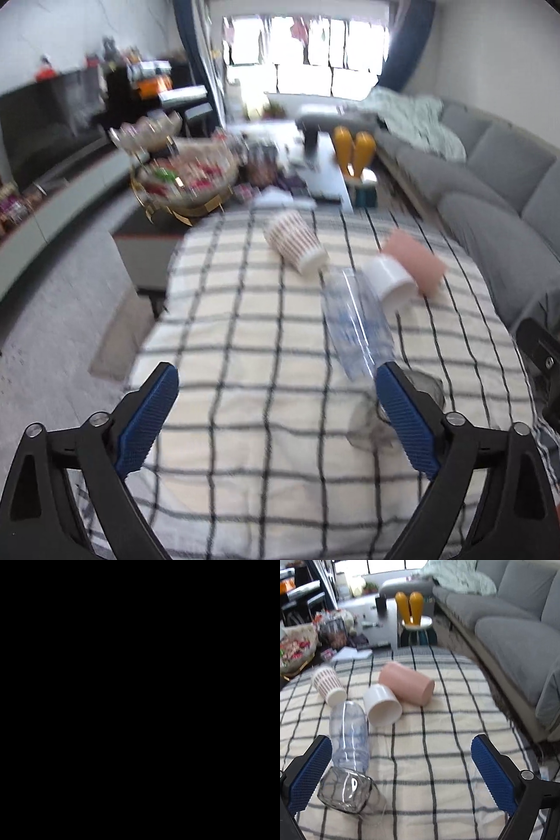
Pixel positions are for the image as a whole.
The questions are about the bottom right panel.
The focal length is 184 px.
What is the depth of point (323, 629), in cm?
92.7
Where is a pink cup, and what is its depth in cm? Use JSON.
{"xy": [406, 682], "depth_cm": 37.3}
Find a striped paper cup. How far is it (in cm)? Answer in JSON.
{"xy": [329, 685], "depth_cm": 39.8}
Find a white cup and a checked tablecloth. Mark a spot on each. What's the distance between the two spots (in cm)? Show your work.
White cup: pixel (382, 704), depth ≈ 33.3 cm
Checked tablecloth: pixel (428, 749), depth ≈ 31.0 cm
Difference across the image ≈ 11.4 cm
Depth difference = 33.3 - 31.0 = 2.3 cm
Total distance = √(difference across the image² + depth difference²) = √(11.4² + 2.3²) = 11.6 cm
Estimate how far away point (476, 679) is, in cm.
44.0
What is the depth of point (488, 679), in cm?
117.3
